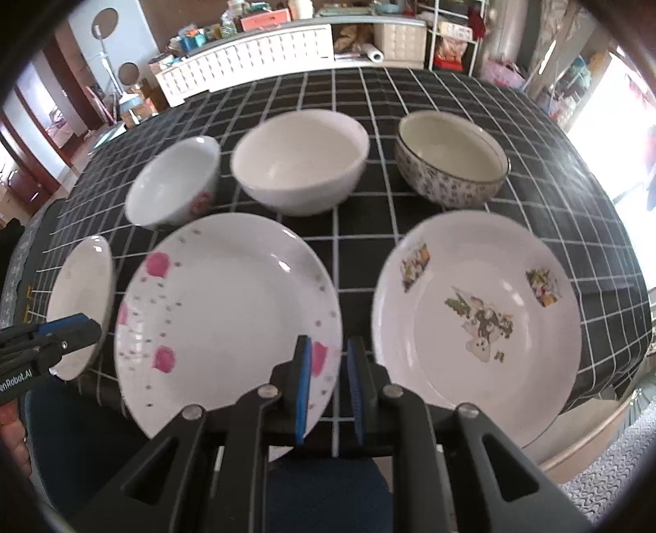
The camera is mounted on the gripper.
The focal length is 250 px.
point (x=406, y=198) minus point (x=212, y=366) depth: 2.0 inches
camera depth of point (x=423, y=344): 6.4 inches
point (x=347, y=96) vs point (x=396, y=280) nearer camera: point (x=396, y=280)
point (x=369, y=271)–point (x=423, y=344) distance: 2.7 inches
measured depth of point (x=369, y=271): 7.7 inches
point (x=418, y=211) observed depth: 8.4 inches
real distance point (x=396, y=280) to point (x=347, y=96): 12.5 inches
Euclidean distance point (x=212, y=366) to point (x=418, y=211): 8.6 inches
